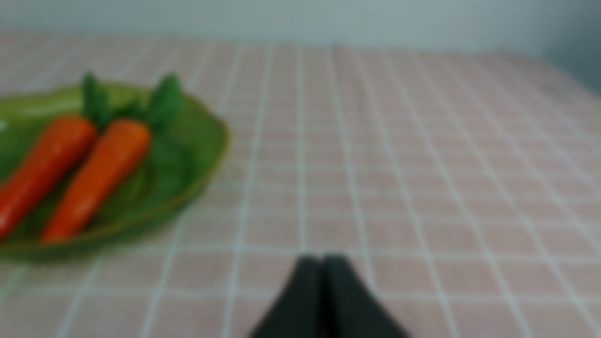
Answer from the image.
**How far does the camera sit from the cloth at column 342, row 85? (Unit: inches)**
Roughly 24.0 in from the viewpoint.

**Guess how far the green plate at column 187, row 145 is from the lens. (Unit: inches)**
Looks like 16.3 in.

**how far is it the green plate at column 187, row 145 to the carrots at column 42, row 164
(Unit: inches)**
It comes to 4.8 in.

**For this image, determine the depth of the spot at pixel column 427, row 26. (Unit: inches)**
Around 28.9 in.

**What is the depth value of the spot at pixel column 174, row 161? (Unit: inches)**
The spot at pixel column 174, row 161 sits about 15.9 in away.

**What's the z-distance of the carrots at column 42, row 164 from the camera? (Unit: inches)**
The carrots at column 42, row 164 sit about 13.0 in away.

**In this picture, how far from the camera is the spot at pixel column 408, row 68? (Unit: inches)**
It's roughly 26.9 in from the lens.

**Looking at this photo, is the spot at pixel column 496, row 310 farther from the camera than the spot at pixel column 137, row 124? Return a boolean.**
False

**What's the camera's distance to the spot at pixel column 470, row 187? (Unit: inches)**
Somewhere near 16.4 in.

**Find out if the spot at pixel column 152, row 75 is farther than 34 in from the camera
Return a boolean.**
False

